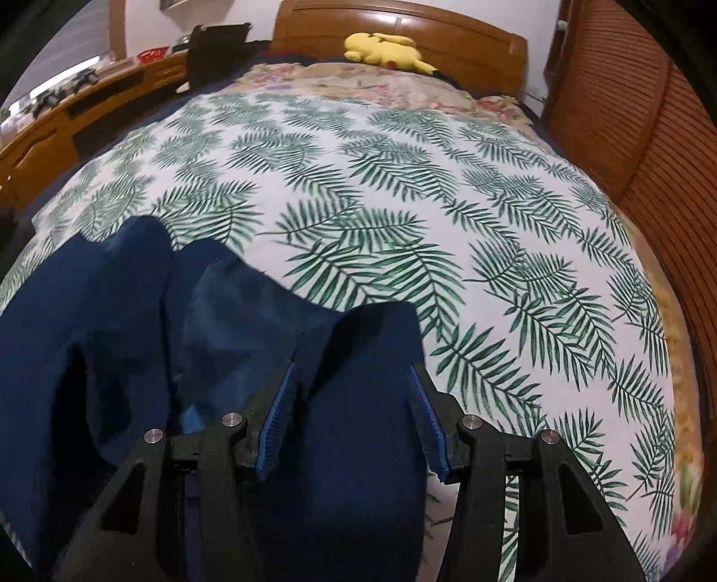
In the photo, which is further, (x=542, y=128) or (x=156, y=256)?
(x=542, y=128)

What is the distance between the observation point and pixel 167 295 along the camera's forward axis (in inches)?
7.00

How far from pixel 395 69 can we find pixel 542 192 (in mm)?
1148

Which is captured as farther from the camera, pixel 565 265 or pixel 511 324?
pixel 565 265

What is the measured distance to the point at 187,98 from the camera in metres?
0.730

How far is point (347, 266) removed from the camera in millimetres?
253

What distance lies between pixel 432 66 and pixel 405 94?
22.38 inches

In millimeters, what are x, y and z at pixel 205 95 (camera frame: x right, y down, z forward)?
(-548, -757, 725)

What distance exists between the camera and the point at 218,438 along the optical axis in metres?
0.065

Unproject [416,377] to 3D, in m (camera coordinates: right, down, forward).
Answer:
(0.027, 0.033, 0.107)

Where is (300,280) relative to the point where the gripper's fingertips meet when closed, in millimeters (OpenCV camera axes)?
(-45, -51, 108)

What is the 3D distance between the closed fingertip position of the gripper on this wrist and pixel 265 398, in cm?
5.2

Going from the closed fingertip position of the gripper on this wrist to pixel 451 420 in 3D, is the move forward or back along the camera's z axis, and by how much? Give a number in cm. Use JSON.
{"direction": "back", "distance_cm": 5.0}

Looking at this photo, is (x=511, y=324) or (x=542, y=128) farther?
(x=542, y=128)

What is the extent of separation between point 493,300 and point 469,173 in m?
0.271

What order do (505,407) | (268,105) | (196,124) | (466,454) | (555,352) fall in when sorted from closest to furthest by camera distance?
(466,454) < (505,407) < (555,352) < (196,124) < (268,105)

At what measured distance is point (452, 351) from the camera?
0.659 ft

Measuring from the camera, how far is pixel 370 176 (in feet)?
1.166

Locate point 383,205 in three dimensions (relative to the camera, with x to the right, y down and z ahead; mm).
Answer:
(38, -110, 318)

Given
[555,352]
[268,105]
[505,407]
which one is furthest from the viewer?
[268,105]

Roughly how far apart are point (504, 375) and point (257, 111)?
74.2 centimetres

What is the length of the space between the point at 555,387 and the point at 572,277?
15.8 centimetres

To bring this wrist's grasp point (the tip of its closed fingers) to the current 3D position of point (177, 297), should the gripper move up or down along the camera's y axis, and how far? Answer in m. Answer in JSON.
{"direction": "up", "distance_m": 0.037}

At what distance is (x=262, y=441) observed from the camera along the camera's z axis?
0.069 m

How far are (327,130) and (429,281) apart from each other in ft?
1.347

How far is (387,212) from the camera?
309 millimetres

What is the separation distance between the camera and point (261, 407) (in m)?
0.083
